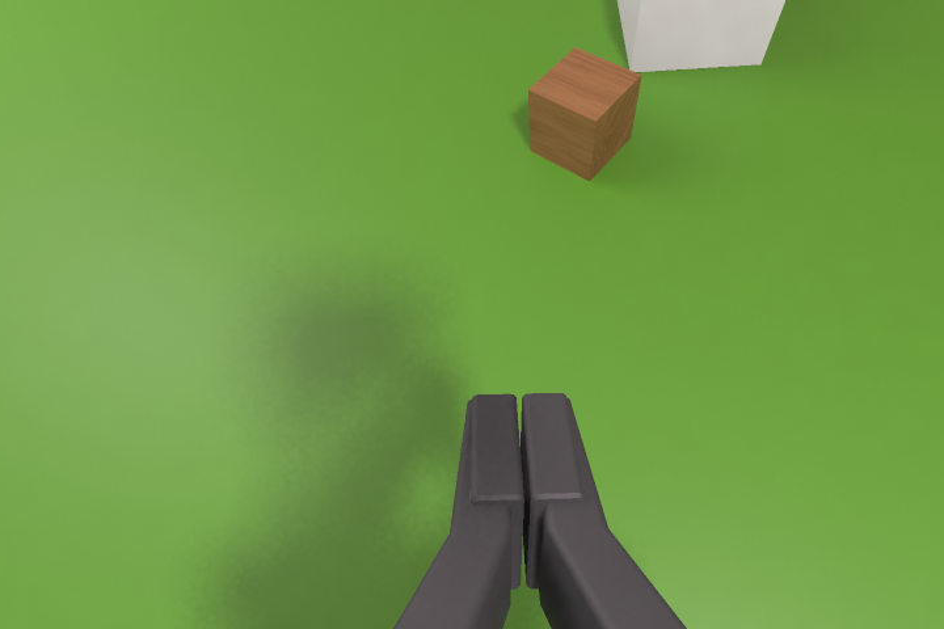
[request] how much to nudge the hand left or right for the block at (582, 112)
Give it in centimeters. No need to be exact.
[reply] Approximately 4 centimeters to the right.
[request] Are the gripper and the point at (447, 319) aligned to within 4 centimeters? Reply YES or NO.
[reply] NO.
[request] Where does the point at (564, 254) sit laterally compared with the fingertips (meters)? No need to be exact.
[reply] Probably 0.03 meters to the right.
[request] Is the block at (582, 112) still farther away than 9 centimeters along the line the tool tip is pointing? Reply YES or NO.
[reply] YES.
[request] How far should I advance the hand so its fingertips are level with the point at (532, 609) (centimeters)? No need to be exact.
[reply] About 3 centimeters.
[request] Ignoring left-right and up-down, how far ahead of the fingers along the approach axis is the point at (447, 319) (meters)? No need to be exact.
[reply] The point at (447, 319) is 0.14 meters ahead.
